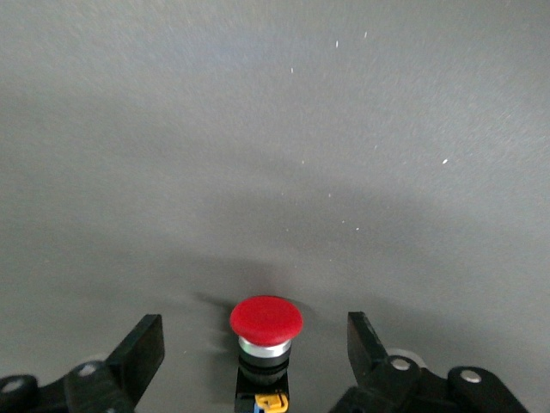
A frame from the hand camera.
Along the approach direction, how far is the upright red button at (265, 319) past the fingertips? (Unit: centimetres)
1.3 cm
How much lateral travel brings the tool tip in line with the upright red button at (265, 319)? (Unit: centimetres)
right: 0.4 cm
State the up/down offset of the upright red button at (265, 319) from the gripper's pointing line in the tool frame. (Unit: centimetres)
up: 0.3 cm
